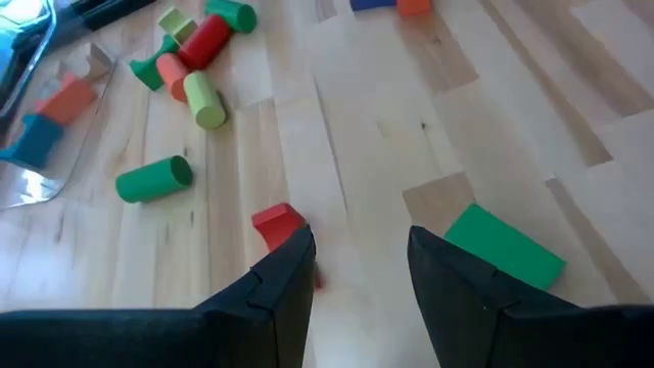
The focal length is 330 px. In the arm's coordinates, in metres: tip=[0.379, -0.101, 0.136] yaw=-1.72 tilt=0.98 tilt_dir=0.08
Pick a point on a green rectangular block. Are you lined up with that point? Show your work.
Green rectangular block: at (480, 233)
Going straight down, the gripper lands at: (408, 321)
Error right in the picture ≈ 0.051 m
Error up in the picture ≈ 0.044 m
Picture right, in the arm's axes = (cos(yaw), sin(yaw)) = (cos(-1.72), sin(-1.72)) = (-0.149, -0.989)
Picture up, in the arm's axes = (-sin(yaw), cos(yaw)) = (0.989, -0.149)
Move = error right · picture right + error up · picture up = 0.051 · (-0.149, -0.989) + 0.044 · (0.989, -0.149) = (0.036, -0.057) m
Target = tip + move = (0.379, -0.101) + (0.036, -0.057) = (0.415, -0.158) m
Distance to move = √(0.036² + (-0.057)²) = 0.067 m
Lined up (within 0.02 m)? 0.067 ≥ 0.02, so no
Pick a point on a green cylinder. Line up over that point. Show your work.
Green cylinder: at (165, 177)
Going straight down, the gripper lands at: (408, 321)
Error right in the picture ≈ -0.193 m
Error up in the picture ≈ 0.125 m
Picture right, in the arm's axes = (cos(yaw), sin(yaw)) = (cos(-1.72), sin(-1.72)) = (-0.149, -0.989)
Picture up, in the arm's axes = (-sin(yaw), cos(yaw)) = (0.989, -0.149)
Move = error right · picture right + error up · picture up = -0.193 · (-0.149, -0.989) + 0.125 · (0.989, -0.149) = (0.152, 0.172) m
Target = tip + move = (0.379, -0.101) + (0.152, 0.172) = (0.531, 0.071) m
Distance to move = √(0.152² + 0.172²) = 0.230 m
Lined up before moving (within 0.02 m)? 0.230 ≥ 0.02, so no
